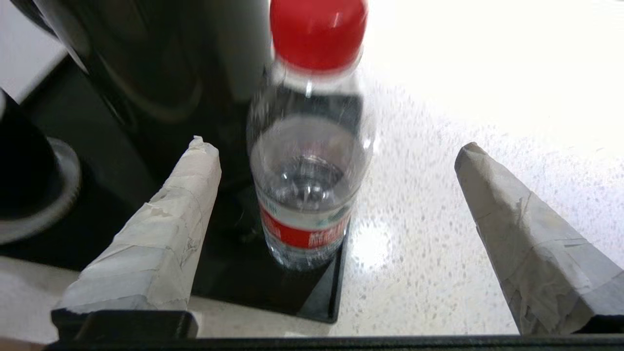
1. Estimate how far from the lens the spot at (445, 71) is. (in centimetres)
39.1 cm
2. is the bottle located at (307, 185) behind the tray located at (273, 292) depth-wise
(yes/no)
no
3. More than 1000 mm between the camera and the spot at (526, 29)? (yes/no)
no
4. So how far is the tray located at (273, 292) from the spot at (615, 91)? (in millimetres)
473 mm
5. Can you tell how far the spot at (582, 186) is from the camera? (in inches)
12.1 in
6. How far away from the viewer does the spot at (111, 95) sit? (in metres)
0.189 m
